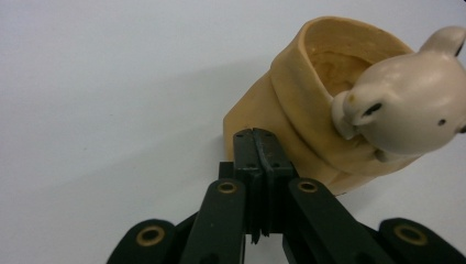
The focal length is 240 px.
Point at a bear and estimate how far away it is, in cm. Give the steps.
Location: (403, 101)
Endpoints: (390, 59), (437, 147)
Apparent size = sqrt((437 - 390)**2 + (147 - 59)**2) = 100 px
True size ~ 2.9 cm
Distance = focal length * true size / apparent size = 240 * 2.9 / 100 = 7.0 cm
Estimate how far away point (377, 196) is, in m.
0.163
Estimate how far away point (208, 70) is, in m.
0.183
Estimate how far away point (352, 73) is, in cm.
12.6
